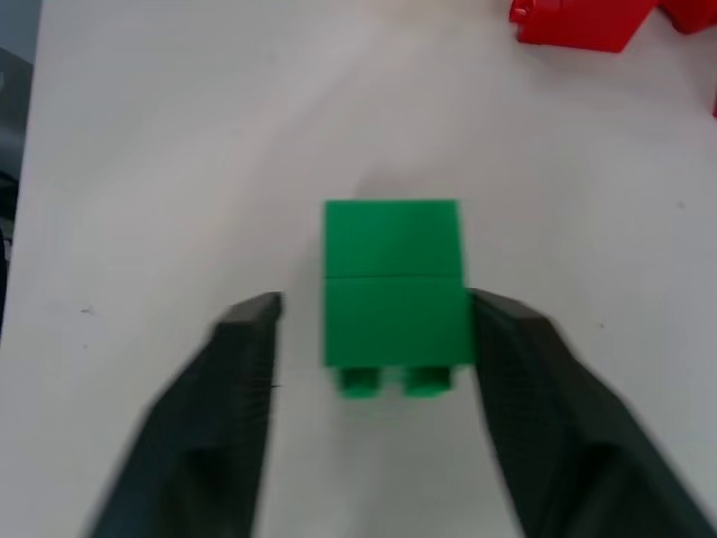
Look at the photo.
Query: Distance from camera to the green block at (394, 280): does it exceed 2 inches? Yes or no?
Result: yes
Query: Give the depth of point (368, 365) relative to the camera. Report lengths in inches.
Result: around 3.6 inches
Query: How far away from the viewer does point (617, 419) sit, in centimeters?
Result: around 6.5 centimeters
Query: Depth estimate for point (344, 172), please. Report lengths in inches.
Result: around 5.5 inches
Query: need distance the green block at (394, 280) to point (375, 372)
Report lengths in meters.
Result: around 0.021 meters
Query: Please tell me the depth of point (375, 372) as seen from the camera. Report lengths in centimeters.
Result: around 9.8 centimeters
